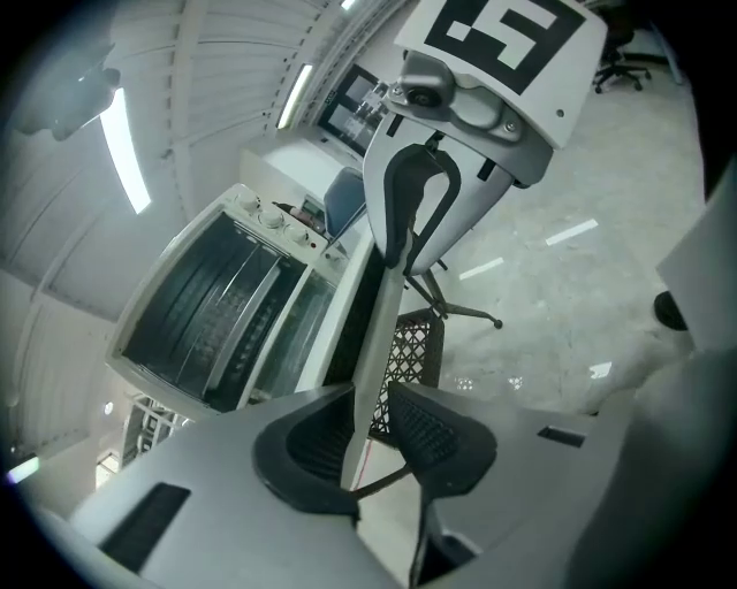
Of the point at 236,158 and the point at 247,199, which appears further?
the point at 236,158

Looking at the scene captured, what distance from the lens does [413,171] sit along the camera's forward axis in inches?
4.27

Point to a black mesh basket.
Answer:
[409,352]

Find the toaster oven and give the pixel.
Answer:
(219, 310)

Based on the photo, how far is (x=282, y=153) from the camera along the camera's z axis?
248.0 centimetres

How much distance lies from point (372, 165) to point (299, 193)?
11.082ft

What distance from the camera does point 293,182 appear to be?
8.311 ft

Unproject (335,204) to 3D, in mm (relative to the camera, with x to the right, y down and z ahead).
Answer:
(-194, -544, 912)

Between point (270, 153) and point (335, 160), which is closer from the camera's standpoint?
point (270, 153)

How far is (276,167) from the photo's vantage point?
2.346 metres

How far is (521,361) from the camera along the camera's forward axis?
45.6 centimetres

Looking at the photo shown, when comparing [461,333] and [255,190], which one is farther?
[255,190]

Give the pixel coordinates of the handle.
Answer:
[386,310]

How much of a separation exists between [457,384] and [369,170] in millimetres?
725

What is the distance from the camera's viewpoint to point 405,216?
0.406 ft

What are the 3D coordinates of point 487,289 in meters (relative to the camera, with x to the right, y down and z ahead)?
(0.534, -0.045, 0.702)

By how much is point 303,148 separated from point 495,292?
4215mm

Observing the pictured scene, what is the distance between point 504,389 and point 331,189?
48.12 inches

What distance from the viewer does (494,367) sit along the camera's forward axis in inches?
20.37

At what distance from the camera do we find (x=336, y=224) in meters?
0.979
